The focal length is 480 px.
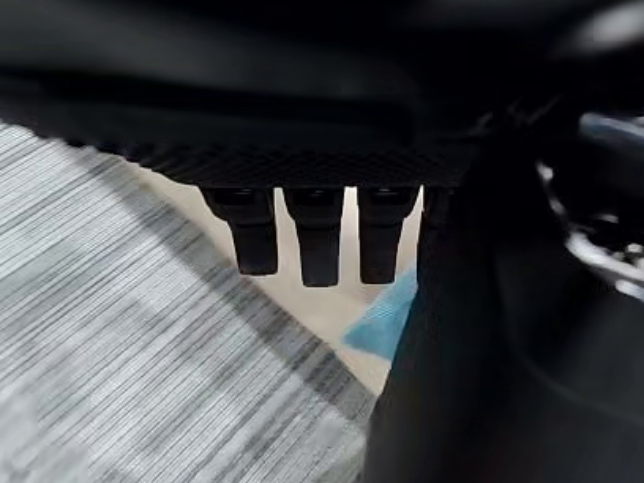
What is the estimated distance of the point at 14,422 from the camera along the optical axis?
57.3 centimetres

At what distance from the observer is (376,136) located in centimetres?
6.3

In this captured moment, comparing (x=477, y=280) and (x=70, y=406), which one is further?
(x=70, y=406)

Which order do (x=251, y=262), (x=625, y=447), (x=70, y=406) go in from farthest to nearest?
1. (x=70, y=406)
2. (x=251, y=262)
3. (x=625, y=447)

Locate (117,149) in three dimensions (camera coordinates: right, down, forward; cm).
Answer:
(-2.9, -1.3, 7.2)

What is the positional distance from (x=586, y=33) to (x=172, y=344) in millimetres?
630

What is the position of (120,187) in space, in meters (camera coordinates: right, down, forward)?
(-0.269, -0.074, 0.672)

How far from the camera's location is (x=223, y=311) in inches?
25.21

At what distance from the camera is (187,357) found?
618mm

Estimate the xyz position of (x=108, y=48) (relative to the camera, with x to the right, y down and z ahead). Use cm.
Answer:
(-2.4, -2.1, 5.5)

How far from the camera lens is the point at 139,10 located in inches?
2.00

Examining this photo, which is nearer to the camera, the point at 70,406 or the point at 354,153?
the point at 354,153

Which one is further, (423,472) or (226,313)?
(226,313)

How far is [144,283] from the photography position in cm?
63.8

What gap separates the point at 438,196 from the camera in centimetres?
12.2

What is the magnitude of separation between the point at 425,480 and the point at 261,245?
10.6cm

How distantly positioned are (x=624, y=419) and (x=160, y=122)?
2.62 inches

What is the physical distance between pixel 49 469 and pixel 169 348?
17.3 cm

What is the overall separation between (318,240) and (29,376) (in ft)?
1.86

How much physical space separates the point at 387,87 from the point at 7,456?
0.67 metres

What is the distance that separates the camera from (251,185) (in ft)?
0.31

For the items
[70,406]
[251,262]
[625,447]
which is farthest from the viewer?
[70,406]

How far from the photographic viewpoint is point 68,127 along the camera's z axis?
6.7cm
